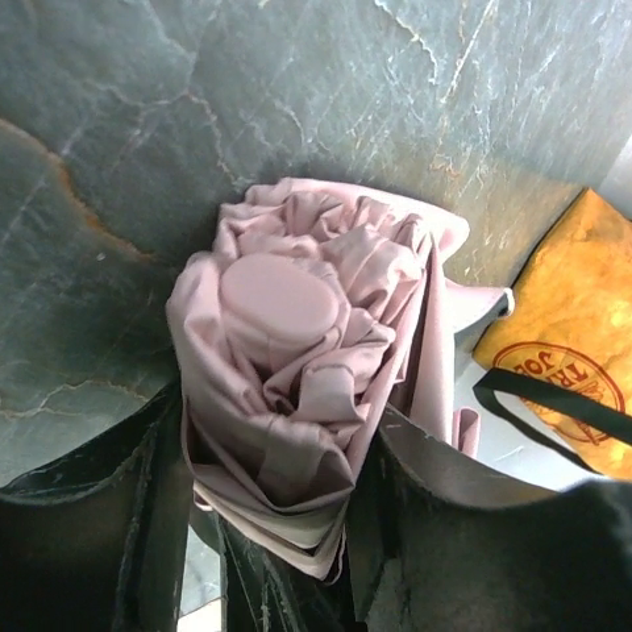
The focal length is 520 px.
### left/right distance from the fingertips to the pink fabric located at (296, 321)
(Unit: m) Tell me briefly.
Roughly 0.006 meters to the right.

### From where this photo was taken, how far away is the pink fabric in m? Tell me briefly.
Close to 0.098 meters.

